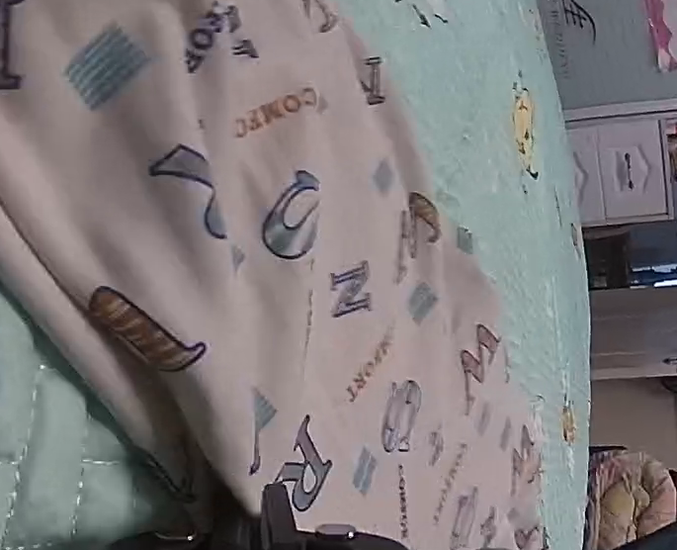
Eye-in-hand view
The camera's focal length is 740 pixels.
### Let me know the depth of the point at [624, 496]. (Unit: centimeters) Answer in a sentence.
Relative to the camera, the point at [624, 496] sits at a depth of 178 centimeters.

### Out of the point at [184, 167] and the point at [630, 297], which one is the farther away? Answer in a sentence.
Given the point at [184, 167] and the point at [630, 297], the farther one from the lens is the point at [630, 297].

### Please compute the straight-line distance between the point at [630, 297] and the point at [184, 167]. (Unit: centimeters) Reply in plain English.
Straight-line distance, the point at [630, 297] to the point at [184, 167]: 339 centimeters.

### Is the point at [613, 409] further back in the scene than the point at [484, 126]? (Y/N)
Y

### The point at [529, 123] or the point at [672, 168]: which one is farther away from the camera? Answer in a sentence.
In this photo, of the point at [529, 123] and the point at [672, 168], the more distant one is the point at [672, 168].

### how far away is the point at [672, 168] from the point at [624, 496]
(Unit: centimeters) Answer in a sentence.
The real-world distance between the point at [624, 496] and the point at [672, 168] is approximately 122 centimeters.

